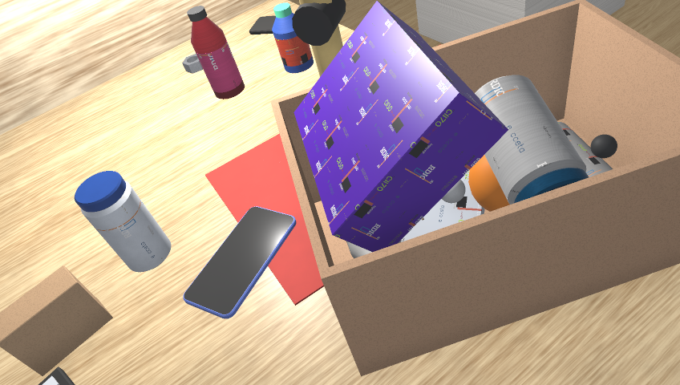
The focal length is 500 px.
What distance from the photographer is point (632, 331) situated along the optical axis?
47.0 centimetres

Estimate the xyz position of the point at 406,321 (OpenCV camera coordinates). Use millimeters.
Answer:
(59, 115, 444)

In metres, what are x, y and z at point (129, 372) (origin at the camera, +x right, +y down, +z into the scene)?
(-0.235, 0.201, 0.553)

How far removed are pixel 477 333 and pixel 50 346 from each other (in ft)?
1.556

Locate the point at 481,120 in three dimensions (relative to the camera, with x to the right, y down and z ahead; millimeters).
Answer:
(102, -52, 357)

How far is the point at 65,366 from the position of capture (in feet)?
1.892

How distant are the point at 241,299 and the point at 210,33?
483 millimetres

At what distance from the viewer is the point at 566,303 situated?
500mm

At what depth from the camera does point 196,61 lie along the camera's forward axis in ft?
3.297

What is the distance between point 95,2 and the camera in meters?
0.987

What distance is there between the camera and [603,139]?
54.2 cm

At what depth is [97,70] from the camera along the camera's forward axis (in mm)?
1052

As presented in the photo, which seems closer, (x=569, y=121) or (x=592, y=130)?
(x=592, y=130)

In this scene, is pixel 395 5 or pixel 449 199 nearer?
pixel 449 199

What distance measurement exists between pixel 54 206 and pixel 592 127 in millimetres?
805

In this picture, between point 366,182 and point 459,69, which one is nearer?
point 366,182

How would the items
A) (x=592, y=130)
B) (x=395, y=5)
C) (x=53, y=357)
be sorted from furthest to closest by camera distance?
(x=395, y=5) > (x=592, y=130) > (x=53, y=357)

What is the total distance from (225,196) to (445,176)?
1.384ft

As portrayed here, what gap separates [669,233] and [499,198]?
0.502ft

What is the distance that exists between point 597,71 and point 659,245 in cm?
22.1

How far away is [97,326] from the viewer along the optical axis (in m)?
0.600

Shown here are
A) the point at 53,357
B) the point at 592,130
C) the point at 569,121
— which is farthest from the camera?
the point at 569,121

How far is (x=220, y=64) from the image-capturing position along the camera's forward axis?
870 millimetres
